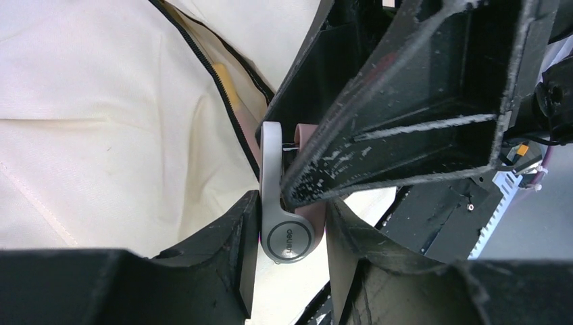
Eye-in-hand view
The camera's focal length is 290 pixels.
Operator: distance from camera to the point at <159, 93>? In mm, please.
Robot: Roughly 208 mm from the viewpoint.
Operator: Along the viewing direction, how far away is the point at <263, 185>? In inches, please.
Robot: Depth: 5 in.
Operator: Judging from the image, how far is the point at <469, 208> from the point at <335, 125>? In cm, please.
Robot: The distance is about 34 cm.
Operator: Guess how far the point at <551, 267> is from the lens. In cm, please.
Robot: About 3 cm from the camera.
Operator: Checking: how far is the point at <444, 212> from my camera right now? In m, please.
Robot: Its depth is about 0.35 m.
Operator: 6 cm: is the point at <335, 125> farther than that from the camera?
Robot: Yes.
